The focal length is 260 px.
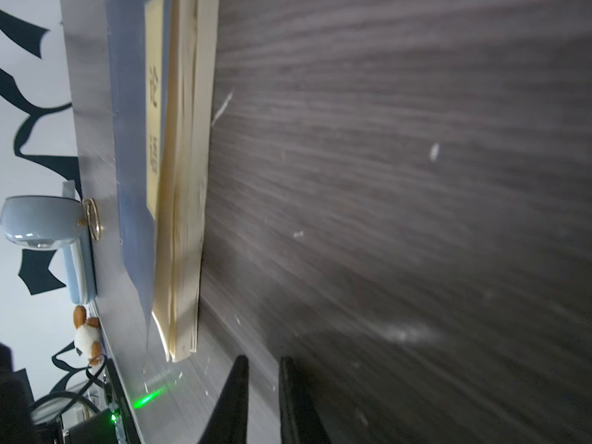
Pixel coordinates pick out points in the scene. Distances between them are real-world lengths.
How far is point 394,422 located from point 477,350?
31 mm

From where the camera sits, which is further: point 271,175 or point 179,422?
point 179,422

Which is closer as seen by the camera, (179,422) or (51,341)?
(179,422)

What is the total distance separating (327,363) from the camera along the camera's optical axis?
8.2 centimetres

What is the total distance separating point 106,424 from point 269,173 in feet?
1.491

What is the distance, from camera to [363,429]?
7.6 cm

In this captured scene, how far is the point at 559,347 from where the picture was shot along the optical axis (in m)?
0.047

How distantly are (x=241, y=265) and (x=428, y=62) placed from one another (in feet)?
0.283

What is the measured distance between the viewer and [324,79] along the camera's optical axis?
0.218 ft

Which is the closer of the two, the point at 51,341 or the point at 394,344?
the point at 394,344

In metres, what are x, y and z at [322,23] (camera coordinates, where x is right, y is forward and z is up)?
(0.006, 0.065, 0.046)

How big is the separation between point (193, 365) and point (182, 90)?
15.2 centimetres

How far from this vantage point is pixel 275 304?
0.311ft

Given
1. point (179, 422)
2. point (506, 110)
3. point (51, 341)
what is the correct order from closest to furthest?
point (506, 110), point (179, 422), point (51, 341)

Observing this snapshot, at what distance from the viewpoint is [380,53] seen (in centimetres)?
5.8

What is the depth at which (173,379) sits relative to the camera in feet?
0.630

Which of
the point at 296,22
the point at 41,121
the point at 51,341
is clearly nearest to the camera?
the point at 296,22

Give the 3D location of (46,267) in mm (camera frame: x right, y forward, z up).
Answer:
(-503, 460, -85)

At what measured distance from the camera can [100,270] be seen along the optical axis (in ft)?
1.285

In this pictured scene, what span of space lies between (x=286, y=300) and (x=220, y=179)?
0.054 m

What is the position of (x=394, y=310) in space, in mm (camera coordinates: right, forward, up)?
(23, 65, -20)

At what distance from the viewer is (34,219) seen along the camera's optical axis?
0.963 feet

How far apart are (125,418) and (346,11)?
472 mm
